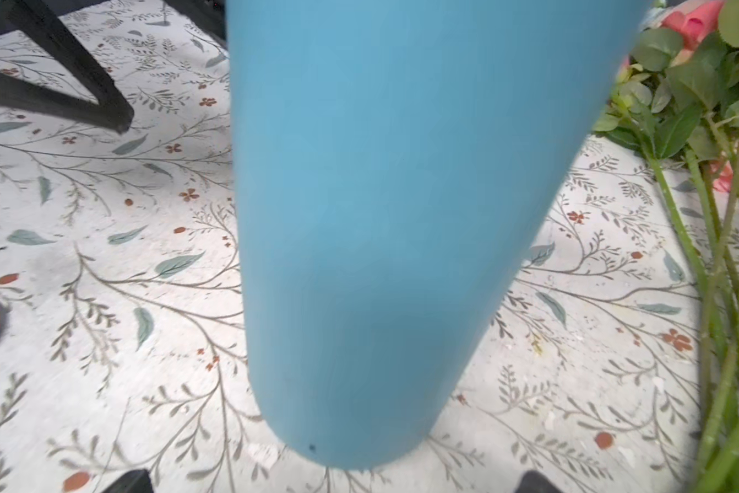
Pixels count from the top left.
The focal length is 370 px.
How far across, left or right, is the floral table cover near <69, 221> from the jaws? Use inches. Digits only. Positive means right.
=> -7.0
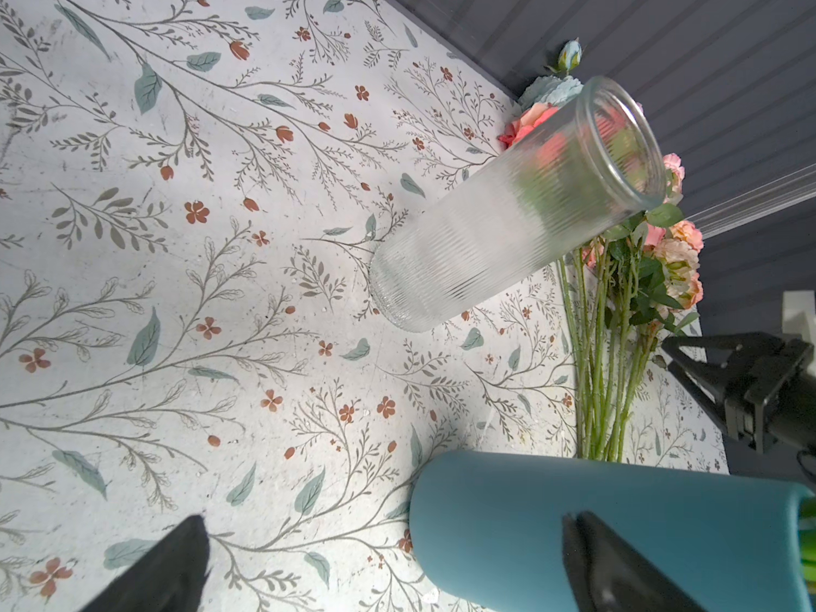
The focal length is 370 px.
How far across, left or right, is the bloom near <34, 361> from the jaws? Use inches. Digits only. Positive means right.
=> -7.5
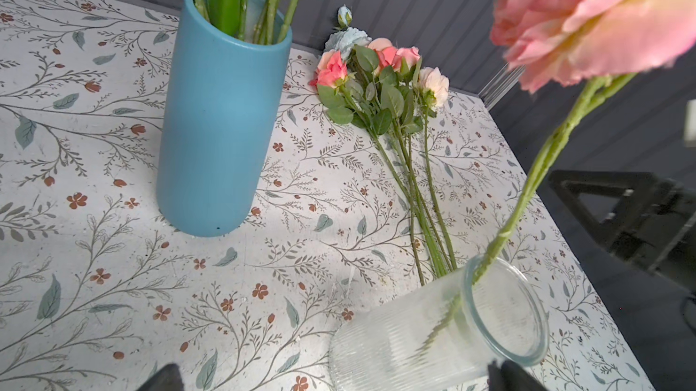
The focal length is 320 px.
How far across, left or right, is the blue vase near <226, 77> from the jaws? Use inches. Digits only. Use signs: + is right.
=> -2.8
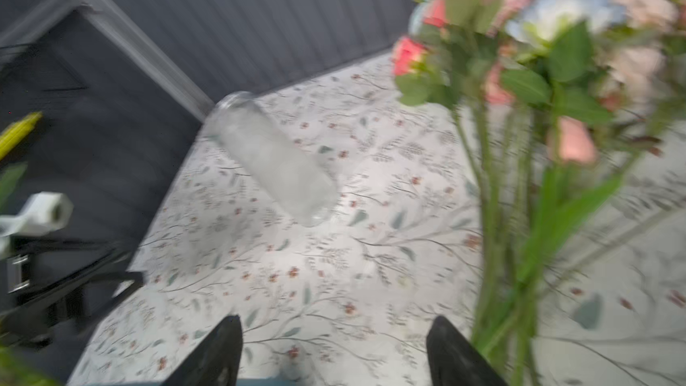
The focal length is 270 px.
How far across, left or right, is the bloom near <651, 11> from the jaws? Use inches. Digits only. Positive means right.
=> +12.5
